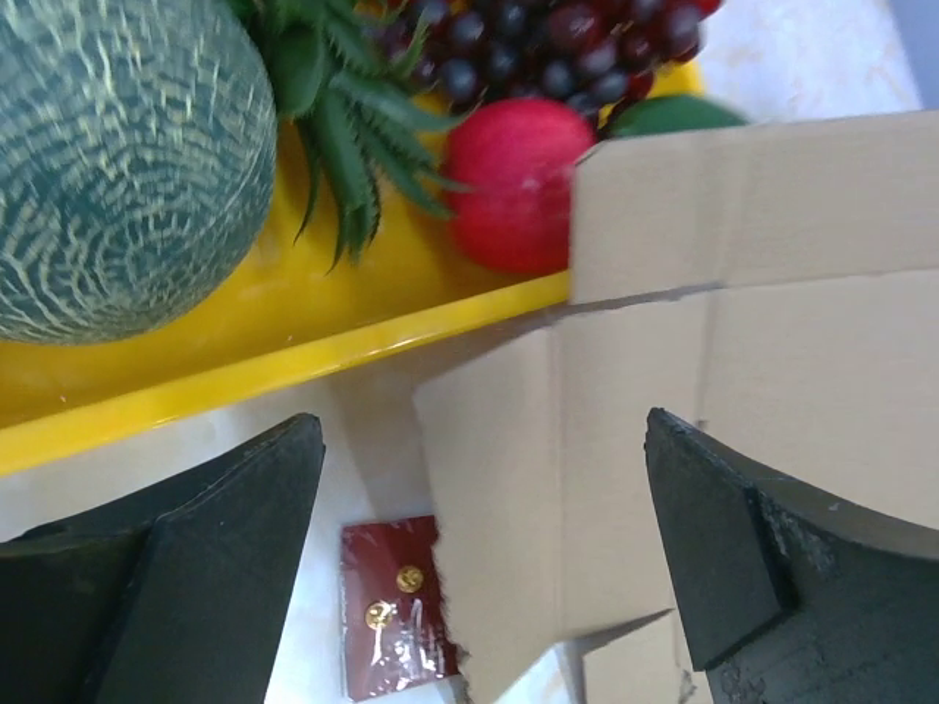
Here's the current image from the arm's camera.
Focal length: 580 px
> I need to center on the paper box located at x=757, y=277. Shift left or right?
right
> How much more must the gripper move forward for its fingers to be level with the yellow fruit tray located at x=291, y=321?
8.3 cm
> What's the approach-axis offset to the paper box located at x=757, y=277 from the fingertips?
7.4 cm
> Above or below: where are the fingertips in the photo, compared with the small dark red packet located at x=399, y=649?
above
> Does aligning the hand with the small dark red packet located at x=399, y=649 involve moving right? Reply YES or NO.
NO
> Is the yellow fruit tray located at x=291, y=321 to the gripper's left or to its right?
left
